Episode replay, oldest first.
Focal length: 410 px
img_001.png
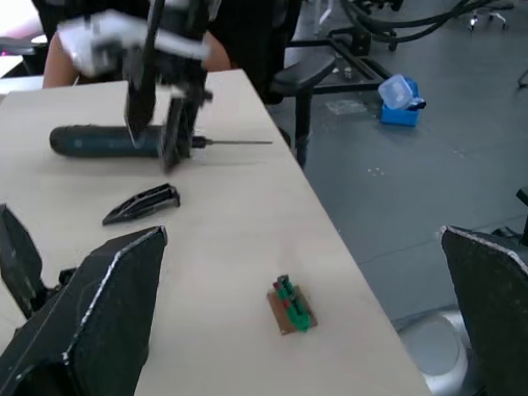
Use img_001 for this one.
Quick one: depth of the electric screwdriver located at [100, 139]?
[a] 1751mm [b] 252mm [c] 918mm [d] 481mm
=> [d] 481mm
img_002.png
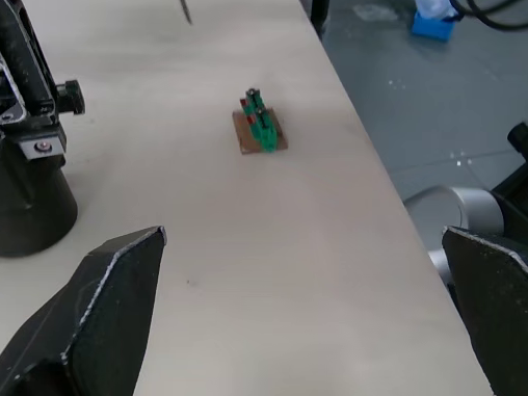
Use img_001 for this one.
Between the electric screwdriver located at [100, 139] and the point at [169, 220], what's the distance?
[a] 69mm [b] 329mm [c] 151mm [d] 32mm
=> [c] 151mm
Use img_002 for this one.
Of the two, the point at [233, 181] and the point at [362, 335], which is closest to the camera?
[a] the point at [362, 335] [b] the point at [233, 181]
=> [a] the point at [362, 335]
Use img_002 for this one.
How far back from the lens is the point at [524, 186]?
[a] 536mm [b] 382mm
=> [a] 536mm
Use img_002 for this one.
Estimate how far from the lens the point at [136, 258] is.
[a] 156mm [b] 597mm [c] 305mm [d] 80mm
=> [d] 80mm
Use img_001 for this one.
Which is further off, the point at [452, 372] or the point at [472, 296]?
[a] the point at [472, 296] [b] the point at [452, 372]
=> [b] the point at [452, 372]
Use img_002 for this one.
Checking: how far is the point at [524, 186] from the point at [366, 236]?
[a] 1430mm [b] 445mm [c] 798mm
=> [b] 445mm
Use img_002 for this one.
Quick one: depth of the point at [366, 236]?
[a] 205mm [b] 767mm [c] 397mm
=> [a] 205mm
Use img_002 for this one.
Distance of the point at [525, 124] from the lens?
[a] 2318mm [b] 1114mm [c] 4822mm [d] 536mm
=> [d] 536mm
